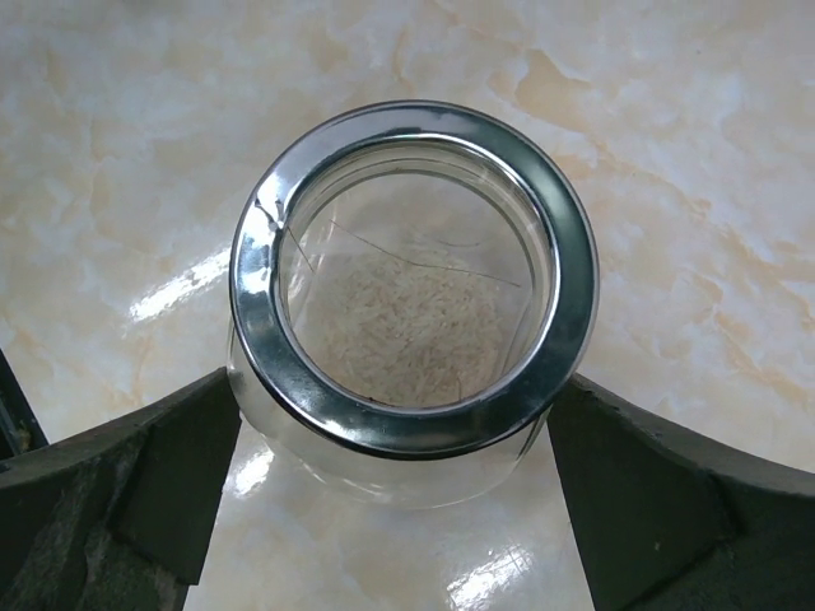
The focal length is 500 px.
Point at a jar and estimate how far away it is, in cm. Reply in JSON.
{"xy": [414, 264], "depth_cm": 18.8}
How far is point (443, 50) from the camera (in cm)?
21.4
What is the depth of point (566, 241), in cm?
11.8
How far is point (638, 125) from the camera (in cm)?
21.1
